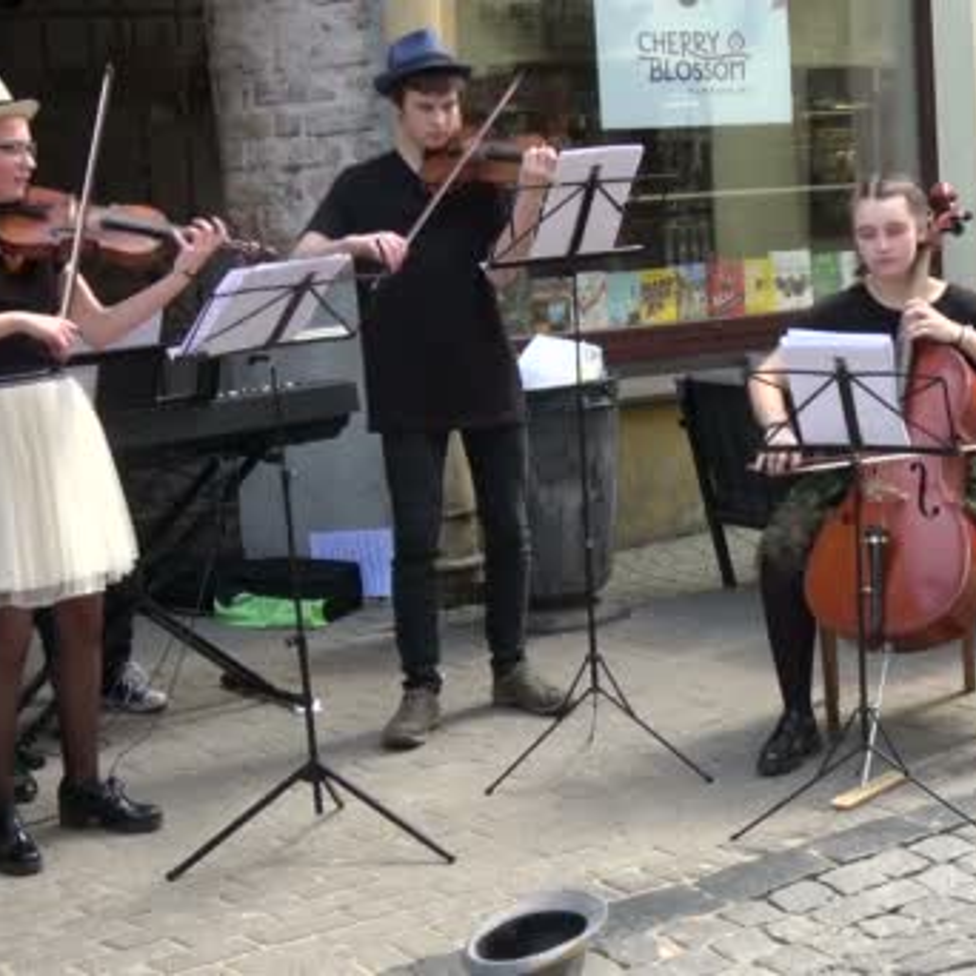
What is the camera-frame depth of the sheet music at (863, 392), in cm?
525.0
